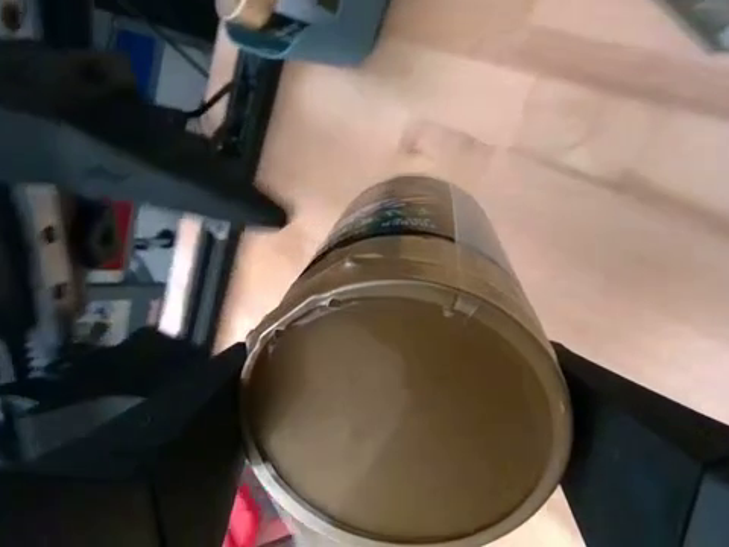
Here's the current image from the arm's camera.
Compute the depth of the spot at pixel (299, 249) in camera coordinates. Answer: about 0.50m
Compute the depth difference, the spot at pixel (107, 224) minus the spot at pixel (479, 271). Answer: about 0.08m
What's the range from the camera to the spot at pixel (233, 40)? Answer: about 0.44m
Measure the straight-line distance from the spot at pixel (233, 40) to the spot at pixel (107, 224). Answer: about 0.33m
